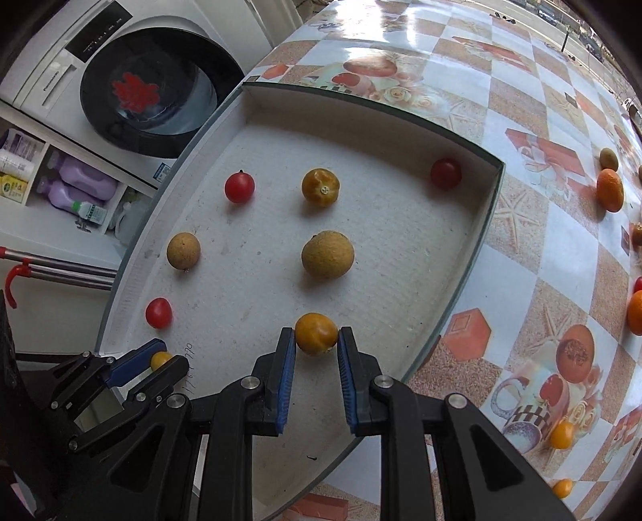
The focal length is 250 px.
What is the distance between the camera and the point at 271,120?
0.181 m

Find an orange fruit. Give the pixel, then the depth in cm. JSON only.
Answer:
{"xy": [316, 334], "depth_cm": 11.5}

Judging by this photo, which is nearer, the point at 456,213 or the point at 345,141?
the point at 456,213

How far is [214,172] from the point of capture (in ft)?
0.612

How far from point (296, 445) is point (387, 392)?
0.101m

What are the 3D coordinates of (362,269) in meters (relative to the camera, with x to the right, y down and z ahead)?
(0.027, -0.003, 0.140)

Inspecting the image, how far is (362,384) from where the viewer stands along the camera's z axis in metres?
0.077

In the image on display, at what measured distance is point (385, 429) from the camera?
0.062m

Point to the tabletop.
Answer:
(541, 256)

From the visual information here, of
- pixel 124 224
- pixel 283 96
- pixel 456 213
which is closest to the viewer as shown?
pixel 456 213

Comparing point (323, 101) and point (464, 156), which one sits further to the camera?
point (323, 101)

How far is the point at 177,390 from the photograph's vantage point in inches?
6.25

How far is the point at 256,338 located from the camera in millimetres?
149

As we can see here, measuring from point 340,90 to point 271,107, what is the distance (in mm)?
62

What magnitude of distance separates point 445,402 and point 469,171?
13.0 centimetres

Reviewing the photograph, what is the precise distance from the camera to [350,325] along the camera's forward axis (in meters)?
0.136

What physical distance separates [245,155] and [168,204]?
0.248 feet

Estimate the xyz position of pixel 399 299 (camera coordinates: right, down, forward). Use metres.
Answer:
(0.047, 0.014, 0.132)

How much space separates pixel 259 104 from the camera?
178mm
